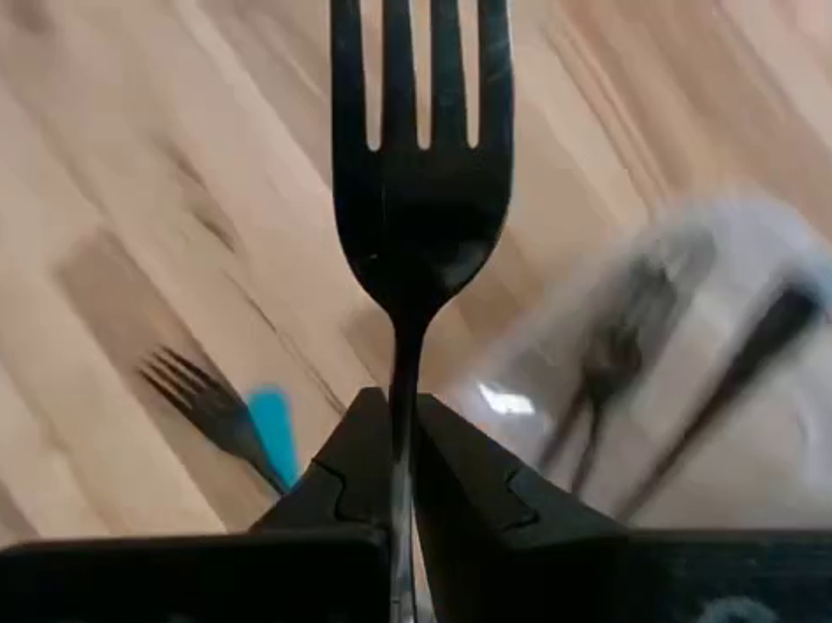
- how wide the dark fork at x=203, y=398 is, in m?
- About 0.025 m
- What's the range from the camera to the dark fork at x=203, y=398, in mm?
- About 265 mm
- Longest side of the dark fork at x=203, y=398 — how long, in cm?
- About 7.3 cm
